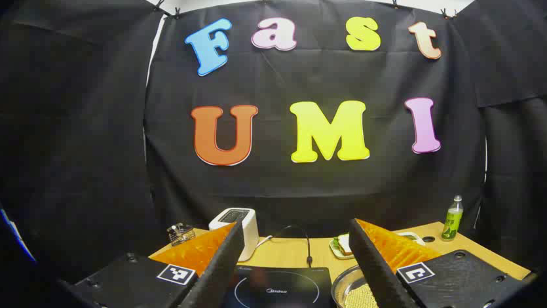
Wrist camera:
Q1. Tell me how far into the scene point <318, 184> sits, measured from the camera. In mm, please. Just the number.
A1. 941

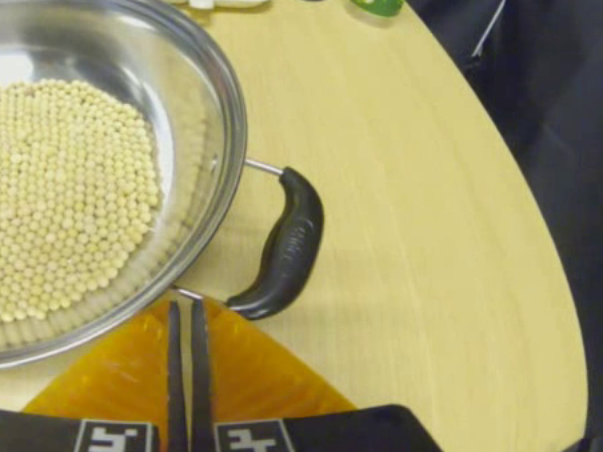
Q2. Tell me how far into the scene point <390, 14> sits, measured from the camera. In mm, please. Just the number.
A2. 408

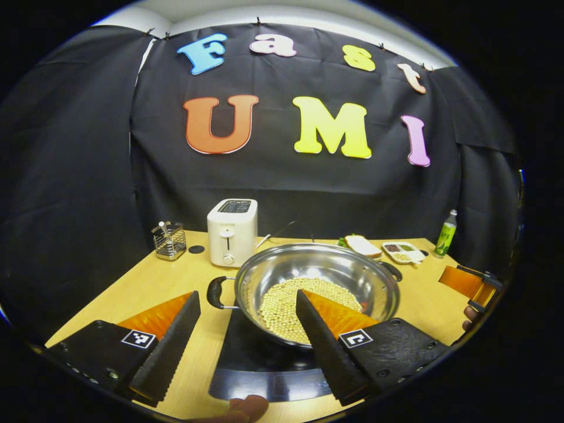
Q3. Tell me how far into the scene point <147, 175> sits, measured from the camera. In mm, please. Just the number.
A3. 695

